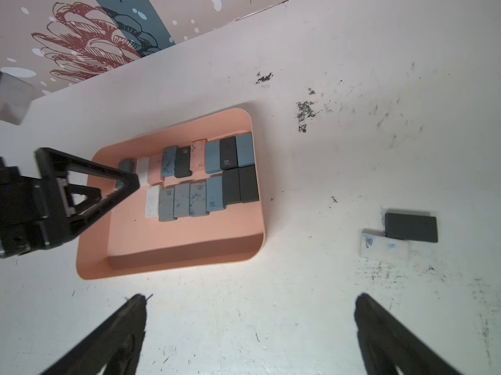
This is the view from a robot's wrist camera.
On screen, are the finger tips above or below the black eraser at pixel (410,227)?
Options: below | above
below
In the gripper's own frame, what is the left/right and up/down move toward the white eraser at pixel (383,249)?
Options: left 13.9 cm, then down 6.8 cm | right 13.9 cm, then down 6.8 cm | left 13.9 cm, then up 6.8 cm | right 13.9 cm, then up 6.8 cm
right 13.9 cm, then down 6.8 cm
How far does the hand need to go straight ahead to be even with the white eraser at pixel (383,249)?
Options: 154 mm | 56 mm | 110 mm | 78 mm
110 mm
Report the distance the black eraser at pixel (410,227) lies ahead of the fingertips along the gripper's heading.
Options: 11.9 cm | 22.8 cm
11.9 cm
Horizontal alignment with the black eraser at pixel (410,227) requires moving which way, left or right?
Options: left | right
right
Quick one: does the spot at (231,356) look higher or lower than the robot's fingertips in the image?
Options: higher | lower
lower
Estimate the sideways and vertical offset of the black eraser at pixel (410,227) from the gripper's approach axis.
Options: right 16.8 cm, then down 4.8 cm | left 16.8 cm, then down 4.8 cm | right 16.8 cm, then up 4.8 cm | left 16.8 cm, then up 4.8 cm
right 16.8 cm, then down 4.8 cm
